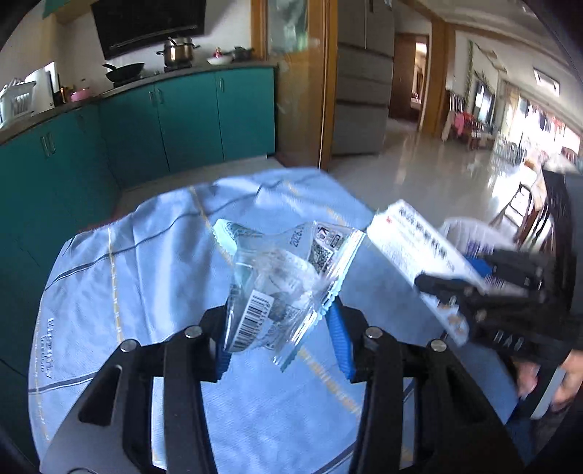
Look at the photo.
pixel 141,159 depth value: 1.303 m
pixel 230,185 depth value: 0.387 m
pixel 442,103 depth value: 2.693 m
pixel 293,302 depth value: 0.097 m
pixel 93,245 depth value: 0.251 m
